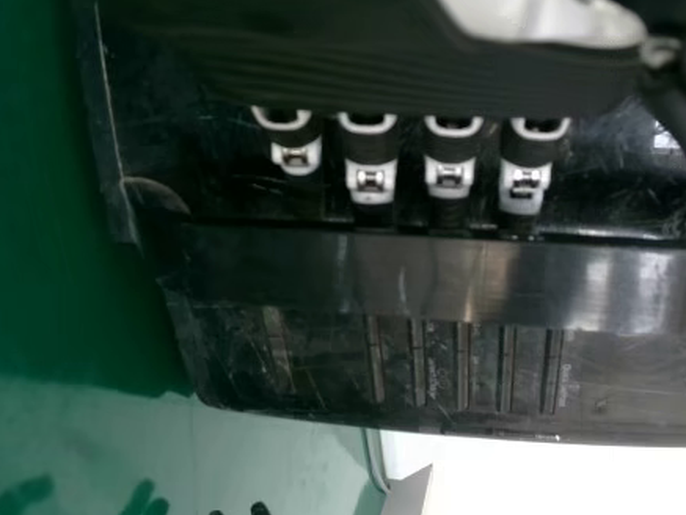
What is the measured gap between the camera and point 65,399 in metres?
0.21

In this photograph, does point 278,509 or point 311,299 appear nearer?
point 311,299

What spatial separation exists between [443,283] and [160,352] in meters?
0.15

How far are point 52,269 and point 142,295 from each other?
55mm

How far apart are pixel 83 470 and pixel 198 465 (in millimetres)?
90

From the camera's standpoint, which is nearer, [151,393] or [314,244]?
[314,244]

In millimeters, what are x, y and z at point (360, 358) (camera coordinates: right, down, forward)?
(7, 41, 246)

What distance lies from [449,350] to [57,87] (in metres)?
0.17

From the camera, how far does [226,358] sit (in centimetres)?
26.4

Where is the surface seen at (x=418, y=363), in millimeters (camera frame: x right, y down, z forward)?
(30, 42, 240)

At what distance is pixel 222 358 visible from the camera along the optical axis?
0.27 m

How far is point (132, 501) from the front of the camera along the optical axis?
0.824 ft

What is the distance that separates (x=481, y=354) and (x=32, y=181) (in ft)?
0.57

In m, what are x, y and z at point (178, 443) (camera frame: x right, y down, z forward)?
(-0.081, 0.090, 0.286)

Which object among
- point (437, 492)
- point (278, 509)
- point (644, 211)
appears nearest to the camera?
point (644, 211)

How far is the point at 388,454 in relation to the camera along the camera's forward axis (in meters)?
0.64

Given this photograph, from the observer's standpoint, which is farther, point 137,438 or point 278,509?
point 278,509

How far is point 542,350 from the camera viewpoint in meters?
0.22

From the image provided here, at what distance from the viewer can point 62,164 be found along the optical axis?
0.667ft

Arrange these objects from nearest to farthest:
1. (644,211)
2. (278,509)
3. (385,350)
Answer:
(644,211), (385,350), (278,509)

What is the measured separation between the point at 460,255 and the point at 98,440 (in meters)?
0.16

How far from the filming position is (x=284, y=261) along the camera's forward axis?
19.4 centimetres

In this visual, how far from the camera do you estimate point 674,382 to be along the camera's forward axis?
21.7 centimetres
